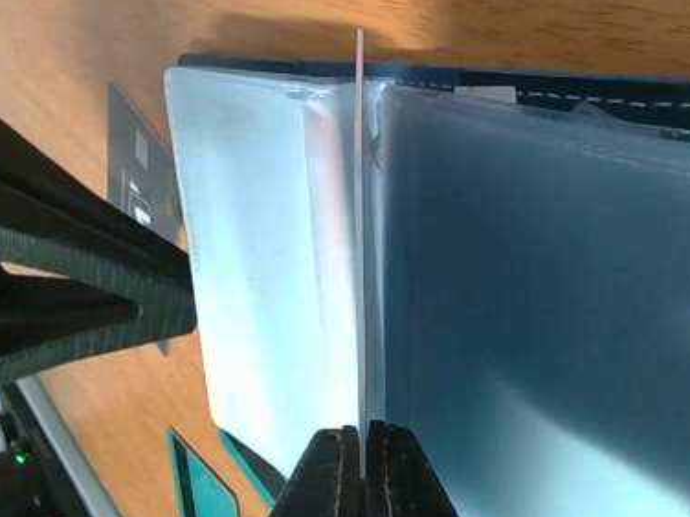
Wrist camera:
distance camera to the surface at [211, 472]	254 millimetres.
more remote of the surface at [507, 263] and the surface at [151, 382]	The surface at [151, 382].
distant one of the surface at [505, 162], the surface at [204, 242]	The surface at [204, 242].
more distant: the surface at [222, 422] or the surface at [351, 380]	The surface at [222, 422].
